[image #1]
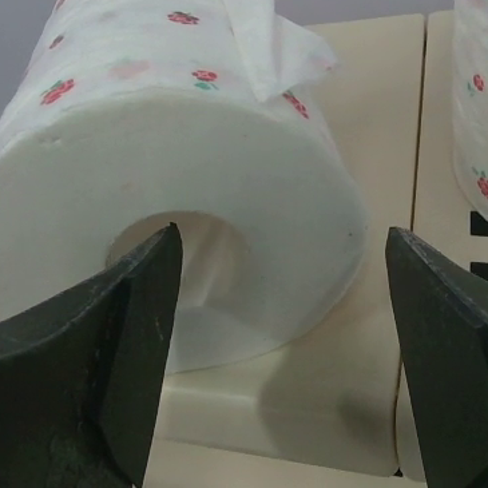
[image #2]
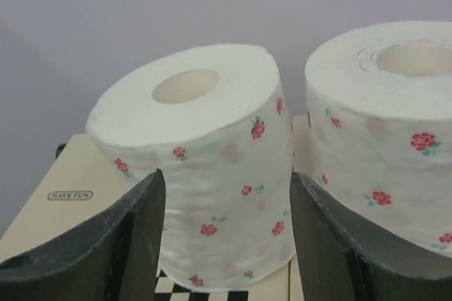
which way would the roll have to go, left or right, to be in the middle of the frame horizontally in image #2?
Left
